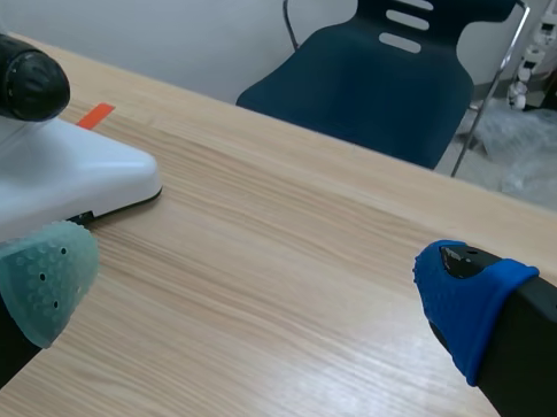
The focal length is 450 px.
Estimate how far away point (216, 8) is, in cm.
114.1
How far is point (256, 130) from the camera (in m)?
0.486
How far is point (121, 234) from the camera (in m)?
0.396
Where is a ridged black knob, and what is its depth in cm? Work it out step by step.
Position in the image: (9, 77)
Edge pixels: (2, 115), (28, 44)
Apparent span = sqrt((28 - 2)**2 + (115 - 44)**2) = 76 px
Physical span ~ 5.2 cm
Distance from the camera = focal length * physical span / apparent span = 450 * 5.2 / 76 = 30.8 cm
